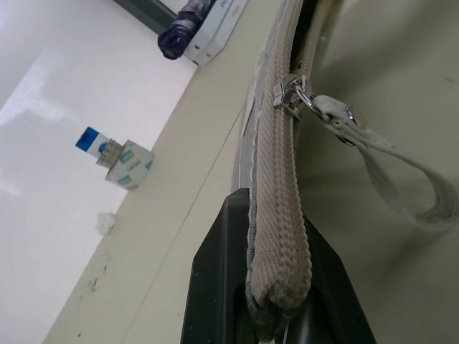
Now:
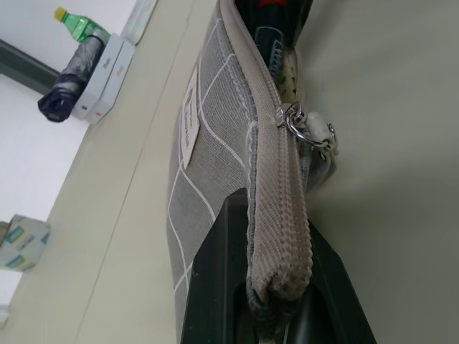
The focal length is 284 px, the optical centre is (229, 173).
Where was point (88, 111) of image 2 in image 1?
[200, 51]
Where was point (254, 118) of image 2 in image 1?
moved
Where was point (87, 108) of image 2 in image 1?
[199, 48]
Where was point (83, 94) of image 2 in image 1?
[198, 32]
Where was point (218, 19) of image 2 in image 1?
out of view
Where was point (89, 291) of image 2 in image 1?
[182, 217]
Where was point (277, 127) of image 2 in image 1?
moved
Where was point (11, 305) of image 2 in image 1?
[117, 215]
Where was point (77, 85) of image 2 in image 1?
[193, 24]
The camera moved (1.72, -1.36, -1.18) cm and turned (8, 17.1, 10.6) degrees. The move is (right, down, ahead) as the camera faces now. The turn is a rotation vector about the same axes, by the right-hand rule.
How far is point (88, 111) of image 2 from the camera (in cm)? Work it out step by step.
Same point in image 1: (200, 51)
Lens distortion: small
Corrected for the turn = (200, 51) rotated by (-8, -17.1, -10.6) degrees = (93, 103)
Shift in y = 103 - 111 = -8 px, too small to triangulate
Depth: about 55.0 cm
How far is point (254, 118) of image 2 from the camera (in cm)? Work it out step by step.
Same point in image 1: it moved, so can't triangulate
Depth: about 7.9 cm
